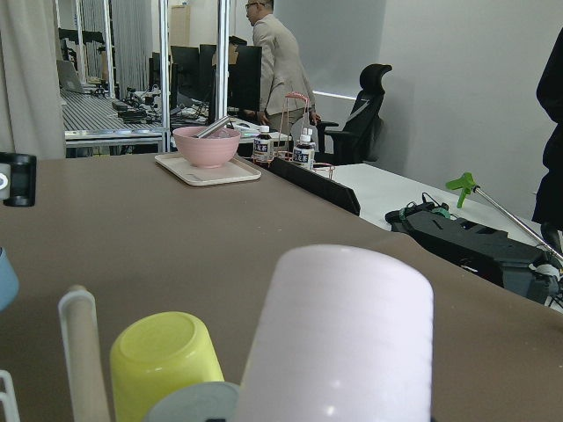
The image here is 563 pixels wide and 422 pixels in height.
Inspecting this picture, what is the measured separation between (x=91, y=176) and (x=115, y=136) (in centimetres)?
80.4

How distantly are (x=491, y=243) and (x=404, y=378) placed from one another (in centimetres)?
75.0

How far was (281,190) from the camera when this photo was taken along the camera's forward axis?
1.05 meters

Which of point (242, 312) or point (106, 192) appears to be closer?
point (242, 312)

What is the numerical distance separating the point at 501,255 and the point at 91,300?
27.22 inches

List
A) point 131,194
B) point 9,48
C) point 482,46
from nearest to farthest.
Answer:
point 131,194, point 9,48, point 482,46

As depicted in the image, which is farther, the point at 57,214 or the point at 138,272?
the point at 57,214

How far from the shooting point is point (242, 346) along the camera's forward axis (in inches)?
18.84

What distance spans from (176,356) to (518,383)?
405 millimetres

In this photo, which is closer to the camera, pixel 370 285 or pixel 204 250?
pixel 370 285

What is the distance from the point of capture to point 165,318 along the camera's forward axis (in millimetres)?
258

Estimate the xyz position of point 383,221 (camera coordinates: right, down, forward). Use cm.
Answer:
(29.0, 3.5, 116.4)

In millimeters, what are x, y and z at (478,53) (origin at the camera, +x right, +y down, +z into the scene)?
(1206, -967, 2506)

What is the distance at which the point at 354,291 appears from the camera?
122 millimetres

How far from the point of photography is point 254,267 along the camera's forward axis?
0.66 metres

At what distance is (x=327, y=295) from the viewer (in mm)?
123

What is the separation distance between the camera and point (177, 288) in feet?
1.91

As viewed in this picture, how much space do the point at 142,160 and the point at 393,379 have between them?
48.24 inches

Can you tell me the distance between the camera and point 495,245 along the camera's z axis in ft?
2.49

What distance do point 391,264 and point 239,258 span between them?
57.1cm

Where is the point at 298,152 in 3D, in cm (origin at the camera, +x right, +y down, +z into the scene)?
(4.7, -16.8, 119.3)

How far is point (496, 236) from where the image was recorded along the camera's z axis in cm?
80.1

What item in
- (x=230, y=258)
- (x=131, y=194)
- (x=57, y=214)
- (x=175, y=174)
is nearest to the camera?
(x=230, y=258)
